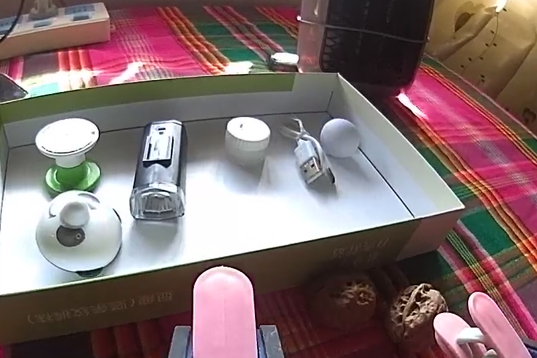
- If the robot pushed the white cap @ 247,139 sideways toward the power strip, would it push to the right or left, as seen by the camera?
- left
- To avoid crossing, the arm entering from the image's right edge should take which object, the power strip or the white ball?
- the white ball
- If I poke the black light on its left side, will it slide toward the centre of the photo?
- yes
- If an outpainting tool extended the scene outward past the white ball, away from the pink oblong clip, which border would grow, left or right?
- right
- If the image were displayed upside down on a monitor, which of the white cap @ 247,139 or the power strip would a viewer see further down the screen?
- the power strip
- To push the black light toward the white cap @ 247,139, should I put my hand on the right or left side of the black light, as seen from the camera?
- left
